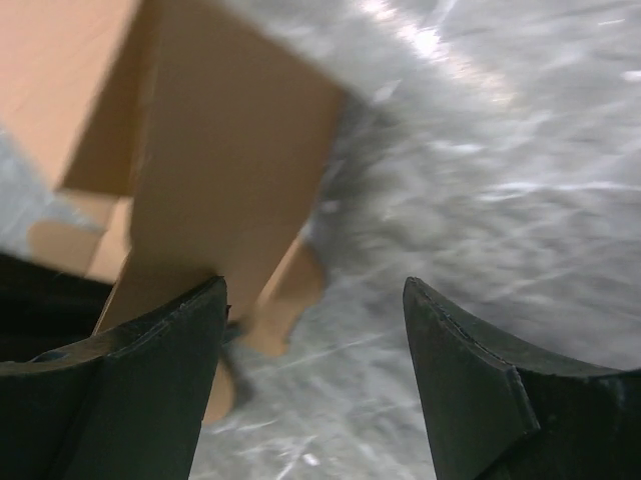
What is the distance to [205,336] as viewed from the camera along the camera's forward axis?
12.1 centimetres

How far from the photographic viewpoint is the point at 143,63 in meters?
0.092

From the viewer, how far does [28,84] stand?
0.325 feet

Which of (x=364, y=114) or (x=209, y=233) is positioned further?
(x=364, y=114)

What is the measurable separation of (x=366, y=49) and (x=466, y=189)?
0.072 meters

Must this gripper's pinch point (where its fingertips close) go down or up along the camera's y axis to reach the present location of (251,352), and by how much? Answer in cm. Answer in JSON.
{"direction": "down", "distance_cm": 4.7}

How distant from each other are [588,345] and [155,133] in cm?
16.1

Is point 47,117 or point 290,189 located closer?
point 47,117

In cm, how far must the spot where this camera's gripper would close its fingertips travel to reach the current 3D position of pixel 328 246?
4.3

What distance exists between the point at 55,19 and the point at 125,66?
2.3cm

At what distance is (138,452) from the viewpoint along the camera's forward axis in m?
0.081

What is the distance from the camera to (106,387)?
0.227 ft

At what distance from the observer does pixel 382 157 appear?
169mm

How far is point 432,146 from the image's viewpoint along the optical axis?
0.158 metres

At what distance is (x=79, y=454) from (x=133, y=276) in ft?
0.203

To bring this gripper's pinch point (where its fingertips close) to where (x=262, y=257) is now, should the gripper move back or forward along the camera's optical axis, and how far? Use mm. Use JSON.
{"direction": "forward", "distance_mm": 24}

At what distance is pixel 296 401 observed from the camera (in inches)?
8.47

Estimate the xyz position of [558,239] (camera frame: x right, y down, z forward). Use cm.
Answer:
(8.4, 0.1, 14.3)

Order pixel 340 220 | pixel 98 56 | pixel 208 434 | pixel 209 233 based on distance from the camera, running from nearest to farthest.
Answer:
pixel 98 56 < pixel 209 233 < pixel 340 220 < pixel 208 434

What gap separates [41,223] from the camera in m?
0.306

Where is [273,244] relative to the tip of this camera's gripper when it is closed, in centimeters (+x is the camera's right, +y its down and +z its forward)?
(-1.8, -1.6, 2.5)

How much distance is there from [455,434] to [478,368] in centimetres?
2.4

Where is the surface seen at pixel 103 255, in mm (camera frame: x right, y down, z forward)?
(-157, 12, 273)

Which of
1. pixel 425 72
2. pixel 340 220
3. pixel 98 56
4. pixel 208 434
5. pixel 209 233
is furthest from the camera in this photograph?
pixel 208 434

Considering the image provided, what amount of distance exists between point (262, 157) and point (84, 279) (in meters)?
0.108

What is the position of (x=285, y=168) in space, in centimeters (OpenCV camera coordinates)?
(-1.6, -2.7, 15.1)

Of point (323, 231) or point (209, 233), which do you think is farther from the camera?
point (323, 231)
